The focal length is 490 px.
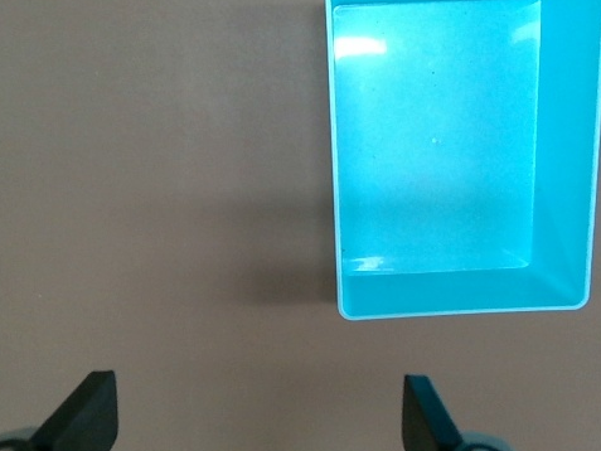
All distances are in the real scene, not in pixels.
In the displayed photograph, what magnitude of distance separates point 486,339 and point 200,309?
1.116 ft

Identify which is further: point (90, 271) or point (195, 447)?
point (195, 447)

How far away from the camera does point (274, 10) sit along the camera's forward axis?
0.505m

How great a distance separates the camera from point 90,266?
56.7cm

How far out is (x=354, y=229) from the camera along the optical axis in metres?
0.555

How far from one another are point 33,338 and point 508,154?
23.39 inches

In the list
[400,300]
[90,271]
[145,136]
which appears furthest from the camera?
[90,271]

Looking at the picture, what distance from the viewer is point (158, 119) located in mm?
530

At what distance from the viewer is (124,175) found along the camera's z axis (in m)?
0.544

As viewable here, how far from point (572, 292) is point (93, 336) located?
53.0cm

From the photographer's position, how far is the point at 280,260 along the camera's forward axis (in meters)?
0.563

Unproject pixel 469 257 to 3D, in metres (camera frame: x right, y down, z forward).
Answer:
(0.193, 0.036, 0.560)

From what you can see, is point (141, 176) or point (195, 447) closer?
point (141, 176)

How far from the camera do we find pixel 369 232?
0.555 metres

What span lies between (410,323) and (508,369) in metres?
0.135

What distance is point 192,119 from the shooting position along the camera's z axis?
530 millimetres

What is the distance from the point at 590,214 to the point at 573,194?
0.101ft

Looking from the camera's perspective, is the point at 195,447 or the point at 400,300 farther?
the point at 195,447

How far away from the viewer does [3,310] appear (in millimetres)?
580

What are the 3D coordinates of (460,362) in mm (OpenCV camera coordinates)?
(191, 163, 588)

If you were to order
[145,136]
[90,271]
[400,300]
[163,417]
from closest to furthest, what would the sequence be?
[400,300], [145,136], [90,271], [163,417]

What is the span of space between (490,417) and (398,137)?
36.2 centimetres

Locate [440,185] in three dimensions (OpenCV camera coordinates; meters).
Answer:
(0.156, -0.044, 0.543)
